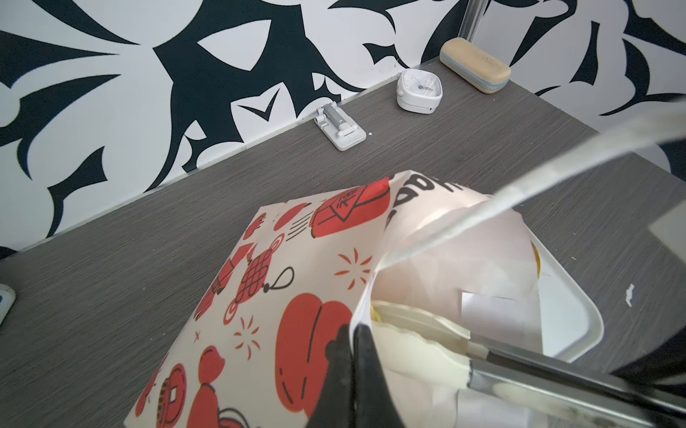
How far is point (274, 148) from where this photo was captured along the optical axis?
1.525 ft

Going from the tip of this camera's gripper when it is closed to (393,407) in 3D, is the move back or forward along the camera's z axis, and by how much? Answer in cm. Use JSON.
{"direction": "back", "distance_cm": 3.2}

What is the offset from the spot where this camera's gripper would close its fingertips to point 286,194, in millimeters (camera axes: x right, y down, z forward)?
(-110, -67, 316)

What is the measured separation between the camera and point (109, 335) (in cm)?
30.0

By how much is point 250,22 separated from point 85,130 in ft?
0.919

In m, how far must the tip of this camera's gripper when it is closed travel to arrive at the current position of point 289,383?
0.031

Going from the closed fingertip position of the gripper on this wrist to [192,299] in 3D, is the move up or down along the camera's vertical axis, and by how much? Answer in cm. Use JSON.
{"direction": "down", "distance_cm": 6.9}

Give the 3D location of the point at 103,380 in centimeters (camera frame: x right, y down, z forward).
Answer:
(-28.8, 19.0, 27.7)

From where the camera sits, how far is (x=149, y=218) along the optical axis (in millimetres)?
385

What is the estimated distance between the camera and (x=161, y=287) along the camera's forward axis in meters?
0.330

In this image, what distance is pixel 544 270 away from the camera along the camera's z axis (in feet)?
1.134

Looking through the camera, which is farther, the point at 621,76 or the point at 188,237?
the point at 621,76

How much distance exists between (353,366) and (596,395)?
14.5 centimetres

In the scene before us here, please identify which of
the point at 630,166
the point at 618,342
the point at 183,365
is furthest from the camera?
the point at 630,166

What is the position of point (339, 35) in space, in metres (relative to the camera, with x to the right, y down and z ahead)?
(-0.024, -0.314, 0.473)

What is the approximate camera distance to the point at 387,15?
1.666ft

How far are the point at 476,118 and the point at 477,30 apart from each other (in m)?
0.316

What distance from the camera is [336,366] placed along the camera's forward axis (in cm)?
7.2

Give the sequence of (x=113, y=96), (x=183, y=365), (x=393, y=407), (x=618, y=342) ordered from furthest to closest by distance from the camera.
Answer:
(x=113, y=96) > (x=618, y=342) > (x=183, y=365) > (x=393, y=407)

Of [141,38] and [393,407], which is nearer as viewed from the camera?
[393,407]

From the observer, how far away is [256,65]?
417 millimetres

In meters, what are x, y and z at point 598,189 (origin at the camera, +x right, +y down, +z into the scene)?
(0.435, -0.025, 0.421)

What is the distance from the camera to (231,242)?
0.366 metres

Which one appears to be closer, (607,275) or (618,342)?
(618,342)

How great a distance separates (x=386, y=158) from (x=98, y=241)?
48.1cm

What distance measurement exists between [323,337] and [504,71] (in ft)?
2.113

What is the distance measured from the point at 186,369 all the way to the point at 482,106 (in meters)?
0.628
